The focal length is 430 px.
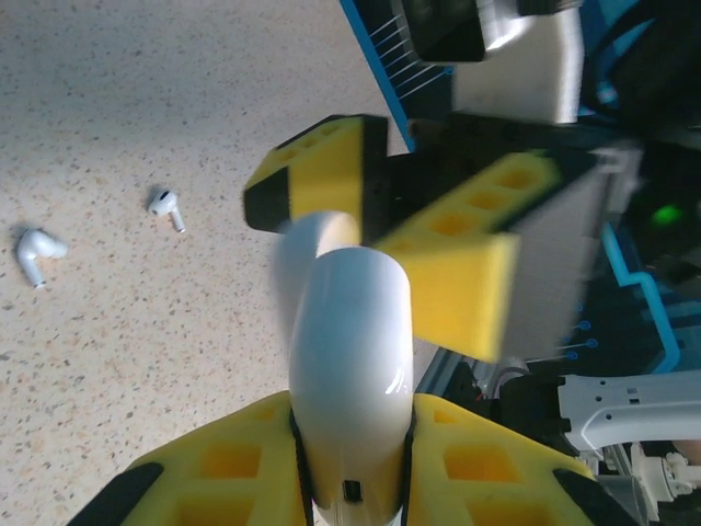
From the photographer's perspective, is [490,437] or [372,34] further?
[372,34]

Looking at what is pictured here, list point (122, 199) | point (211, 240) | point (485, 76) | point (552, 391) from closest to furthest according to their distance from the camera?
point (485, 76) → point (122, 199) → point (211, 240) → point (552, 391)

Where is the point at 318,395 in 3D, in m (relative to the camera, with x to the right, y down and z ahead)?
(-0.005, 0.020, 0.063)

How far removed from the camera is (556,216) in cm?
10.2

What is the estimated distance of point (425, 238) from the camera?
4.08 inches

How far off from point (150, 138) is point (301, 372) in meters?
0.315

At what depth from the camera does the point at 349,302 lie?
0.068m

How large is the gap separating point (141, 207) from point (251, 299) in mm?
110

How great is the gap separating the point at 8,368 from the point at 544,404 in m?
0.452

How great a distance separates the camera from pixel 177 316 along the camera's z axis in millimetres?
301

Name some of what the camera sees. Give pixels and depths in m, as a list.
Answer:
- white charging case [348, 351]: 0.063 m

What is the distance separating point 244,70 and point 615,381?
1.581 ft

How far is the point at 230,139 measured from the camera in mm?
385

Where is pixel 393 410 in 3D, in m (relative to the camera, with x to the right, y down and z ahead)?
(0.007, 0.022, 0.064)

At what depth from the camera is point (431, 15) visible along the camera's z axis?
0.494ft

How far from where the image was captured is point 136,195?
0.301 metres

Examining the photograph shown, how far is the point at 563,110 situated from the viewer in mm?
147

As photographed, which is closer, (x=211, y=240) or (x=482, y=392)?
(x=211, y=240)
